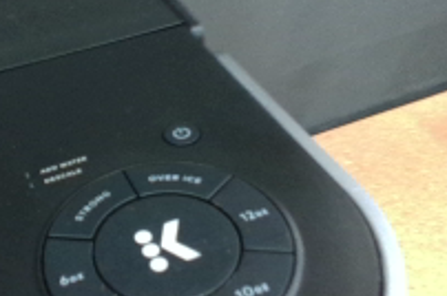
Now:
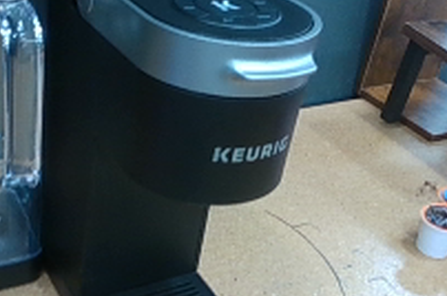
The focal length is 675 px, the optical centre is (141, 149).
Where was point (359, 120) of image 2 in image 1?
out of view
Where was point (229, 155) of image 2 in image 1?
out of view
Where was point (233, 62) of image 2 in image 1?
out of view
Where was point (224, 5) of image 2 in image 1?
[162, 248]
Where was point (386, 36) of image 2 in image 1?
out of view
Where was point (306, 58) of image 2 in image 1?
out of view
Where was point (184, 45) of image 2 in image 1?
out of view
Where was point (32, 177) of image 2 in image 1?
out of view
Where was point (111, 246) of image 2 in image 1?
out of view
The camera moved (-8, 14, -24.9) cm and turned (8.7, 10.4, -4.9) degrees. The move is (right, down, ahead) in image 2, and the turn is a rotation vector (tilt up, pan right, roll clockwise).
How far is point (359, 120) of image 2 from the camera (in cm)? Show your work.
Same point in image 1: out of view, so can't triangulate
Estimated depth: about 99.1 cm
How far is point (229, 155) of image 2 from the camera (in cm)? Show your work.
Same point in image 1: out of view, so can't triangulate
Estimated depth: about 40.7 cm
